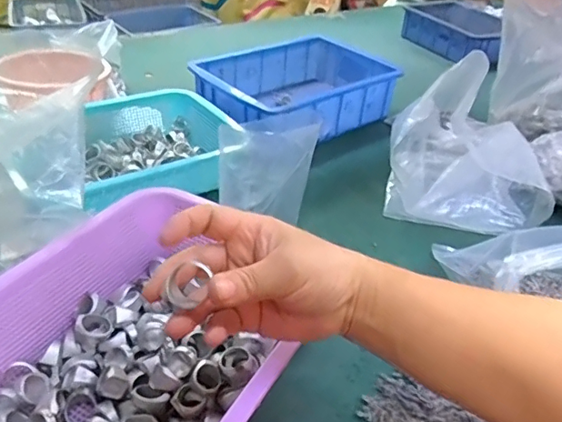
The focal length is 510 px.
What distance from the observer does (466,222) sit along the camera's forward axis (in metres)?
0.599

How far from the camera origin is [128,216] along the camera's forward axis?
49.5cm

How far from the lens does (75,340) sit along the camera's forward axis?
420mm

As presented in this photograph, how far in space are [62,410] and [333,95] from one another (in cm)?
54.3

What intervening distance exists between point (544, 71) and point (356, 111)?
0.876 ft

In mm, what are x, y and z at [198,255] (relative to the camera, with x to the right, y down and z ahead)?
(-51, 27, 317)

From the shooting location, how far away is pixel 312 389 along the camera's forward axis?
0.425 meters

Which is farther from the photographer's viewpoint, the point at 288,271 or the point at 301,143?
the point at 301,143

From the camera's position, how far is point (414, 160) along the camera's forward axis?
699 mm

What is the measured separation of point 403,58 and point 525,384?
101.8cm

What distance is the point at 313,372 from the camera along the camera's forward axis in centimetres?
43.8

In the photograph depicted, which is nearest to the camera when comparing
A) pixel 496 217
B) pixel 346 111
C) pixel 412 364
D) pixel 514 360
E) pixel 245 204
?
pixel 514 360

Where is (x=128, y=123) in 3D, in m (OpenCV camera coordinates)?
(-0.227, -0.131, 0.762)

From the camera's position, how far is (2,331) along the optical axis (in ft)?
1.293

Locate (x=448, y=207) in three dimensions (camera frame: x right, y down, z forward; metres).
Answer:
(0.202, -0.004, 0.616)

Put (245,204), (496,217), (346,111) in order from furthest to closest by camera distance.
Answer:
(346,111) > (496,217) > (245,204)

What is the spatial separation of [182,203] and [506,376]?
32.7 cm

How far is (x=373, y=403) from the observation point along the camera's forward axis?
41.7 cm

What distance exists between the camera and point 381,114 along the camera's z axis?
2.814ft

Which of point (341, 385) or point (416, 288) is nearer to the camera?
point (416, 288)

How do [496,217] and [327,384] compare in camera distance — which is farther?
[496,217]

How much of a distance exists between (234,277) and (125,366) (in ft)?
0.559

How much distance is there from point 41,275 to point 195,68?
455mm
